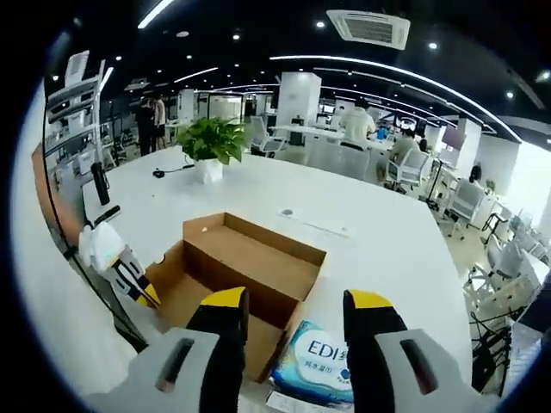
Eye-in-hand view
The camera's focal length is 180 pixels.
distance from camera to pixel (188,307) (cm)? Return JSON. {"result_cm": 30.4}
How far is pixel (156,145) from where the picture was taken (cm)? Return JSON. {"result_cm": 352.8}
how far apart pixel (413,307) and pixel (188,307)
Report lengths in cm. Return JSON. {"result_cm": 53.2}
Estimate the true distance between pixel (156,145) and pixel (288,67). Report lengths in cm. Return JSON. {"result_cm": 428.7}
